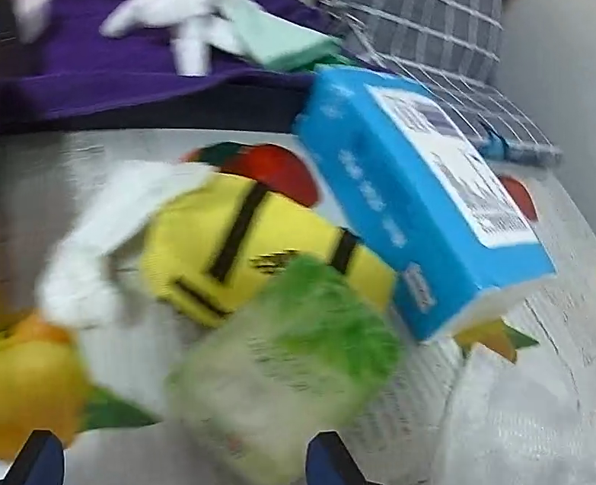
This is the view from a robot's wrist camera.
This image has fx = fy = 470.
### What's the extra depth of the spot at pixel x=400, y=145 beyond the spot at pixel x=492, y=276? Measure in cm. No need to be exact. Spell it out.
three centimetres

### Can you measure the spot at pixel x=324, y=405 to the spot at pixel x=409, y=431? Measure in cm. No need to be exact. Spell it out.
seven centimetres

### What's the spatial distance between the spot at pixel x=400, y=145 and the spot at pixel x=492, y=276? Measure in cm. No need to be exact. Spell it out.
eight centimetres

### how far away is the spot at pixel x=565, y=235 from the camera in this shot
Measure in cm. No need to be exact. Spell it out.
forty-one centimetres

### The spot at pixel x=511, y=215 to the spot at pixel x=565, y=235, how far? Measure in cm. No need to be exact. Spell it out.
twenty-two centimetres

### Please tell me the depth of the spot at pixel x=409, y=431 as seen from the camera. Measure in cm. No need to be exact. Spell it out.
twenty centimetres

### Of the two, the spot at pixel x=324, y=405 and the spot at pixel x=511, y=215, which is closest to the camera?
the spot at pixel x=324, y=405

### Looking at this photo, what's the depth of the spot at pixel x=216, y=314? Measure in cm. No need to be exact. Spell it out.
nineteen centimetres

